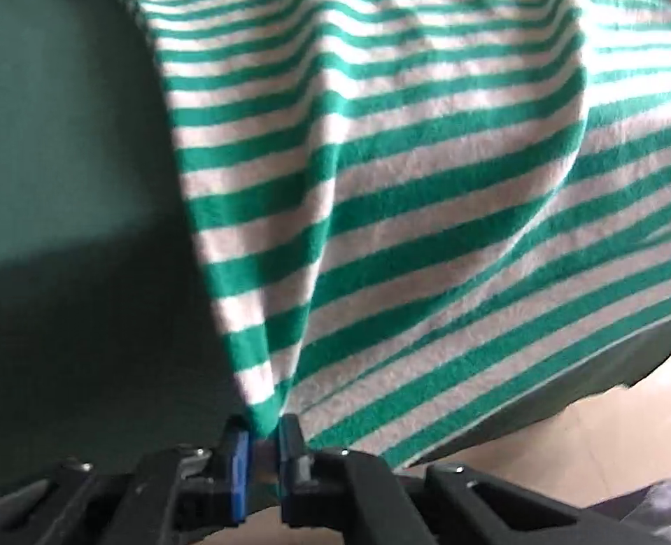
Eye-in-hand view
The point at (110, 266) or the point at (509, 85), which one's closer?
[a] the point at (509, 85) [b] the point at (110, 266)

b

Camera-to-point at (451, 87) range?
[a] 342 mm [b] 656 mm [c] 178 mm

c

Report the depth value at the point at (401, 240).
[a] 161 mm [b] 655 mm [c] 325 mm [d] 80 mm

a

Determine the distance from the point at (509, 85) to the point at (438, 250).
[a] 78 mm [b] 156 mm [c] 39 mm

a

